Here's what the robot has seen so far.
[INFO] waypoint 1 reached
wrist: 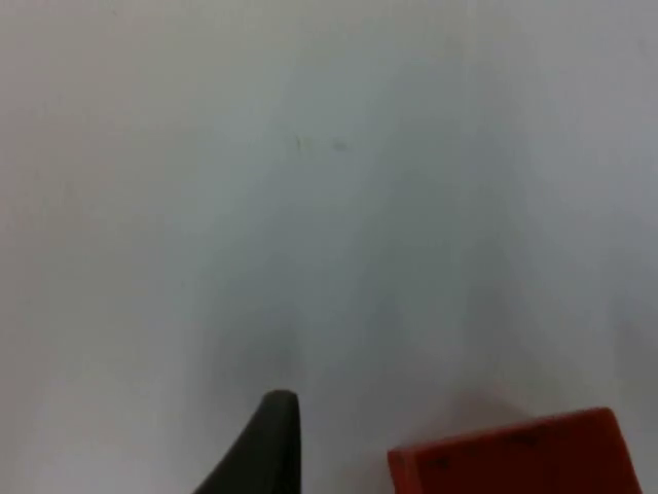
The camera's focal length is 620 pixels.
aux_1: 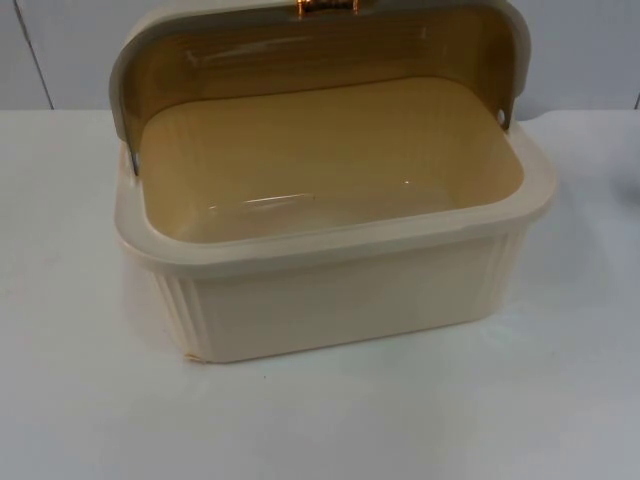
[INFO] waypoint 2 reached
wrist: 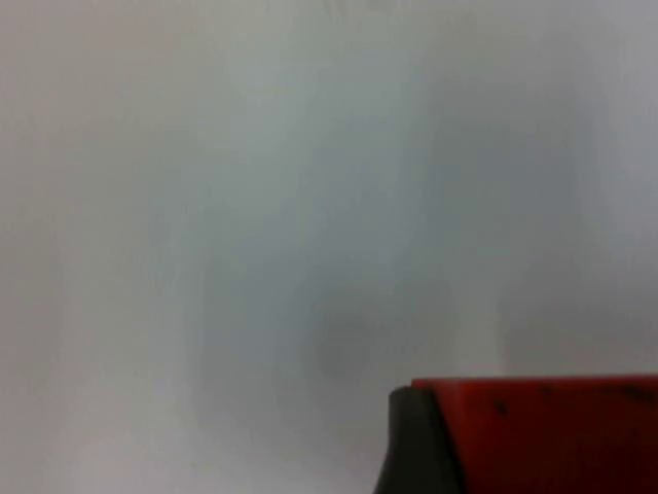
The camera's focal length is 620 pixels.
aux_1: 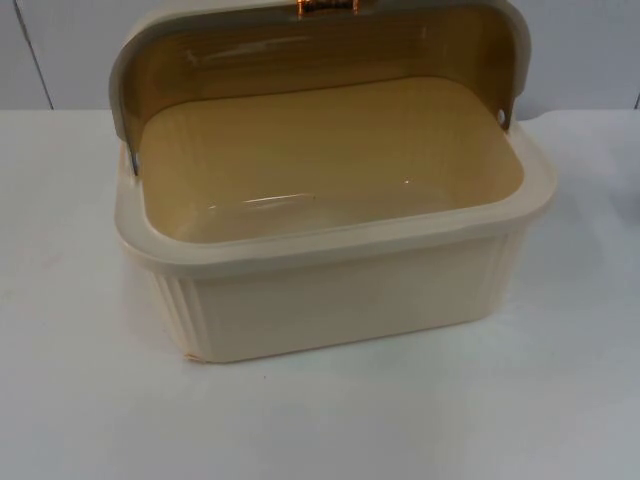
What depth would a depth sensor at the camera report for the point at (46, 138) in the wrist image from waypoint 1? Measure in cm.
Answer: Roughly 21.6 centimetres.
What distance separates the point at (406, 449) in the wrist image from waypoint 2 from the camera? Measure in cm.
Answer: Roughly 9.0 centimetres.
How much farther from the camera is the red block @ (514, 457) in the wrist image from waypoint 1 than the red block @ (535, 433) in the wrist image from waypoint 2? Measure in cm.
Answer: 5.3 centimetres.
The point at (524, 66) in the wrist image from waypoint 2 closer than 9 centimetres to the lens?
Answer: No.
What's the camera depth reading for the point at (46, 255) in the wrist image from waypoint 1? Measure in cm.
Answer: Roughly 20.2 centimetres.
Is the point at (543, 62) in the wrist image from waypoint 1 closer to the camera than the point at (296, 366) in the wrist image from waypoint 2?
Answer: No.
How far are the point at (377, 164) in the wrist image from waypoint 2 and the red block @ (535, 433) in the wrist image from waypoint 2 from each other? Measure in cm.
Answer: Roughly 12.1 centimetres.
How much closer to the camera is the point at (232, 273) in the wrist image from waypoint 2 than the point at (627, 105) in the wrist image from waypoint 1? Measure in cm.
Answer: 4.3 centimetres.
